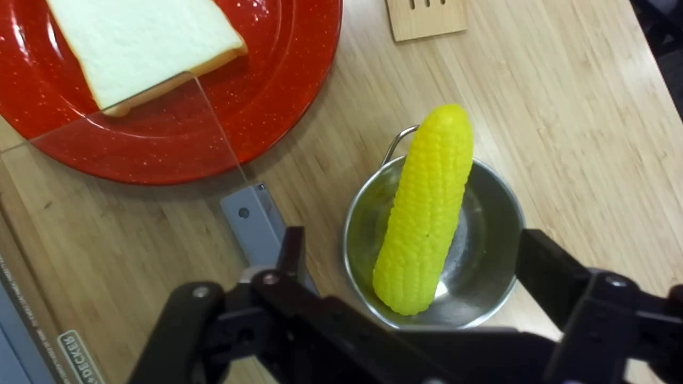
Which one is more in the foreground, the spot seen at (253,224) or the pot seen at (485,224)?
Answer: spot seen at (253,224)
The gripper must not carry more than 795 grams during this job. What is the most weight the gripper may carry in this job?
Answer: 795 grams
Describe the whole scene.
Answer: A yellow toy-like ear of corn rests in a round metal pot on a light wooden surface. At the upper left, a slice of bread sits on a speckled red plate, and part of a slotted wooden utensil shows at the top. Black gripper fingers reach in from the bottom, and part of a grey item with a Black+Decker label is at the lower left.
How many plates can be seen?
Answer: One plate
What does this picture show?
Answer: It shows a robot gripper above a wooden surface holding a metal pot with yellow corn in it and a red plate with a slice of bread.
